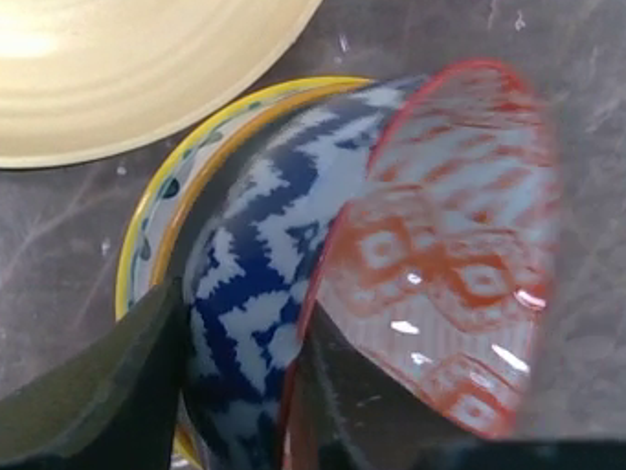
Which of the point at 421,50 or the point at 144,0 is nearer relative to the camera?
the point at 144,0

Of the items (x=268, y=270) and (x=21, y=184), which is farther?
(x=21, y=184)

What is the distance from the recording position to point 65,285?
0.837 feet

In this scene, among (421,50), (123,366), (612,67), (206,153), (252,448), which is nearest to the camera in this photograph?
(123,366)

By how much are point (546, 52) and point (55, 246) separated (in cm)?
21.5

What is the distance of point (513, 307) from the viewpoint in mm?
209

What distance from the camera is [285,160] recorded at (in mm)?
128

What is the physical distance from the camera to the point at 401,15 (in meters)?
0.28

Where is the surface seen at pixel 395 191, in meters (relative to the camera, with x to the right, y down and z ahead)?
(0.021, -0.011, 0.190)

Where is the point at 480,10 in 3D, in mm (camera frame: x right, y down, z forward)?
(68, -92, 295)

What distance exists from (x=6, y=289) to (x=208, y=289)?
0.15 metres

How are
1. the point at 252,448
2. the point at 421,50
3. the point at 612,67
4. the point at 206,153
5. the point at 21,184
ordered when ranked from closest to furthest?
the point at 252,448
the point at 206,153
the point at 21,184
the point at 421,50
the point at 612,67

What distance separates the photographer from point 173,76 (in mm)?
206

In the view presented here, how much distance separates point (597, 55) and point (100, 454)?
0.30 metres

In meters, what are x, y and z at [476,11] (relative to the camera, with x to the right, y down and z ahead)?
(0.066, -0.091, 0.295)

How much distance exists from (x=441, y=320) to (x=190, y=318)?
0.10m

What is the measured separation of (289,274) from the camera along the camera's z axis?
115 millimetres

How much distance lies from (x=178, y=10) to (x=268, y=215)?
0.377 feet

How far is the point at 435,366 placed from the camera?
0.21 meters

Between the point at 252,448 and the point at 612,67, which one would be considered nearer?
the point at 252,448

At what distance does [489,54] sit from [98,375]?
246mm

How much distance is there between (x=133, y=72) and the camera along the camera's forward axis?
206 millimetres

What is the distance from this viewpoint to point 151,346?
10.8 centimetres
